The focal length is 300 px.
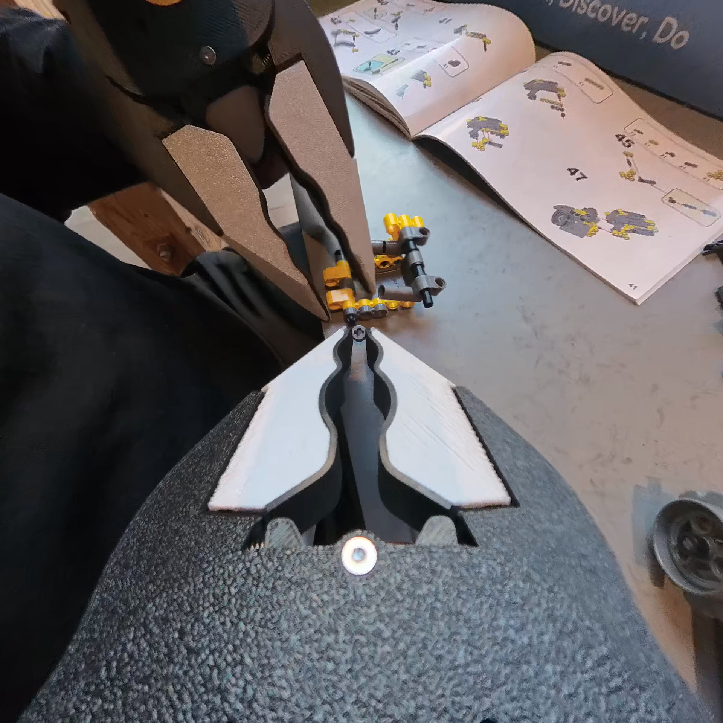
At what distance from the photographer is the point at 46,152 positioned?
0.690 ft

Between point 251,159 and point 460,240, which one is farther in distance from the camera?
point 460,240

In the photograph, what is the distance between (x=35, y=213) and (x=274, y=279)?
0.131 meters

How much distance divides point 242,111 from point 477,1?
0.274m

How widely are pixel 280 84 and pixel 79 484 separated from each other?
17.1 centimetres

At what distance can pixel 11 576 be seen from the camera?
0.086 m

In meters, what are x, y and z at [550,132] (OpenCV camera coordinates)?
(0.125, -0.151, 0.200)

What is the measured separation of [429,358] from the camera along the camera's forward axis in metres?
0.160

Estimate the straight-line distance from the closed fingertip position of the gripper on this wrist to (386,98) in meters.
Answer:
0.190

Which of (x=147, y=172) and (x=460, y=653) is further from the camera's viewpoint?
(x=147, y=172)

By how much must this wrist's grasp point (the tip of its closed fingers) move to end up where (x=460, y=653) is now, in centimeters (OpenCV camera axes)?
(1.4, 5.4, -11.1)

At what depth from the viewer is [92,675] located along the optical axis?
4.2 cm

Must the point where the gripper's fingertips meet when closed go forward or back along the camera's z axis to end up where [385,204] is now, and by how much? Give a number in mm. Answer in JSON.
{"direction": "forward", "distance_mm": 49}

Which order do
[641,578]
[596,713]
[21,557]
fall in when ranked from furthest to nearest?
[641,578], [21,557], [596,713]

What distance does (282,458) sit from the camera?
2.88 inches

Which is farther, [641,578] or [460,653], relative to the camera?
[641,578]

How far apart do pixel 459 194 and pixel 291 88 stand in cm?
11.9

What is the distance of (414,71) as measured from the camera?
0.225m

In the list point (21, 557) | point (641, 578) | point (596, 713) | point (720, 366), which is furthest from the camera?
point (720, 366)

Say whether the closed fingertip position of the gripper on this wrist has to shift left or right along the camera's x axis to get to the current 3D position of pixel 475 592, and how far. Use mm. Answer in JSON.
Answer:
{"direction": "right", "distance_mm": 18}

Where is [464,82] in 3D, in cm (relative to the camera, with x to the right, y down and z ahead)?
(7.6, -20.7, 22.5)

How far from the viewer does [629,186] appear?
190mm

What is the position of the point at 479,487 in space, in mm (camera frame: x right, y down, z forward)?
(26, 28, 67)

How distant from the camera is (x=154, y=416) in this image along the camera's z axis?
131 millimetres

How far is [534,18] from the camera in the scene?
0.241 meters

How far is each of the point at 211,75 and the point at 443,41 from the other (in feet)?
0.701

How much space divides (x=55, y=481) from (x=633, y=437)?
8.96 inches
